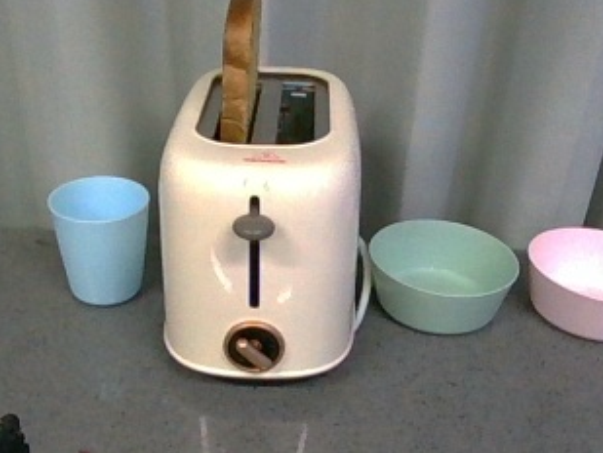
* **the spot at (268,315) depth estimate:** 49.5 cm
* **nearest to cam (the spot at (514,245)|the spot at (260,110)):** the spot at (260,110)
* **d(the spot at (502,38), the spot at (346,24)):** 13.1 cm
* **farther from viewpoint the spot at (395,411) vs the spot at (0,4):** the spot at (0,4)
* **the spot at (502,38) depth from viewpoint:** 66.6 cm
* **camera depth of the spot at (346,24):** 66.9 cm
